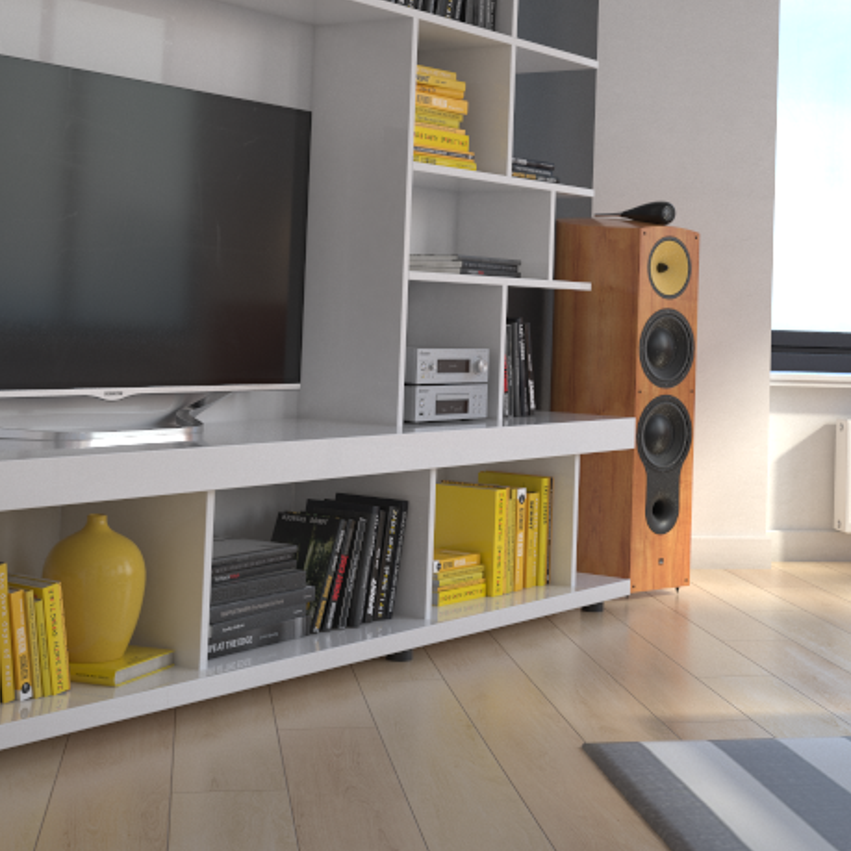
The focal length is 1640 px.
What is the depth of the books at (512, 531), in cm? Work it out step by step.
Edge pixels: (497, 484), (522, 588)
Real size ≈ 26.7 cm
Size in the image = √((522 - 497)² + (588 - 484)²) = 107 px
Depth = focal length × real size / size in the image = 1640 × 26.7 / 107 = 409.2 cm
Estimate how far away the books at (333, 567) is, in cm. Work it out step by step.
Edge pixels: (322, 513), (318, 632)
Real size ≈ 25.7 cm
Size in the image = √((322 - 318)² + (632 - 513)²) = 119 px
Depth = focal length × real size / size in the image = 1640 × 25.7 / 119 = 354.2 cm
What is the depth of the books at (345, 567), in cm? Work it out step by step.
Edge pixels: (338, 501), (345, 627)
Real size ≈ 27.4 cm
Size in the image = √((345 - 338)² + (627 - 501)²) = 126 px
Depth = focal length × real size / size in the image = 1640 × 27.4 / 126 = 356.6 cm
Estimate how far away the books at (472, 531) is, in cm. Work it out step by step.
Edge pixels: (488, 486), (488, 594)
Real size ≈ 26.6 cm
Size in the image = 594 - 486 = 108 px
Depth = focal length × real size / size in the image = 1640 × 26.6 / 108 = 403.9 cm
